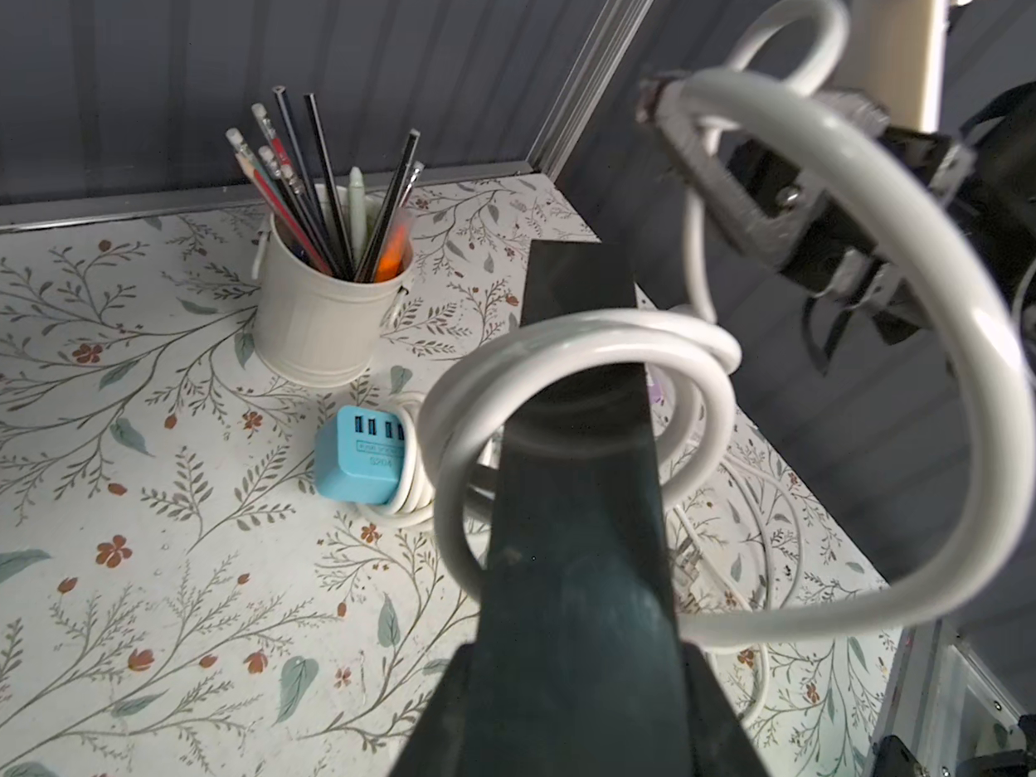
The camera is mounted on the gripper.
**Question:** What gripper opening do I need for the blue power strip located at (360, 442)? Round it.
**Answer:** 5 centimeters

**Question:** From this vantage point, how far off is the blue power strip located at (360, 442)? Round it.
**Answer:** 36 centimeters

